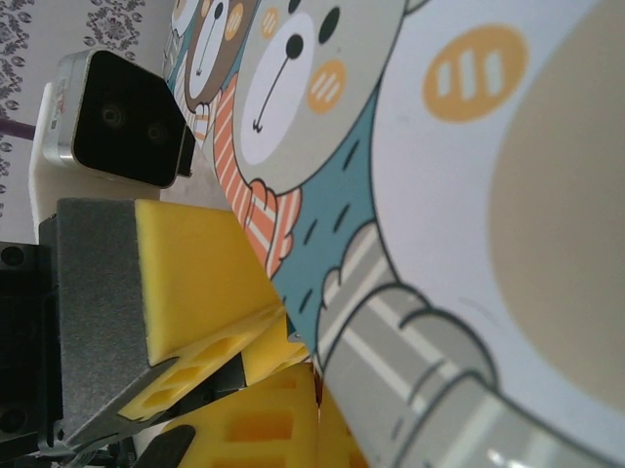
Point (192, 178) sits 35 centimeters from the camera.
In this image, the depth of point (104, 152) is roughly 14 centimeters.
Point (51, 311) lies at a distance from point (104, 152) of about 6 centimeters.
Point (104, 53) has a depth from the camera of 13 centimeters.
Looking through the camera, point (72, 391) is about 8 centimeters away.
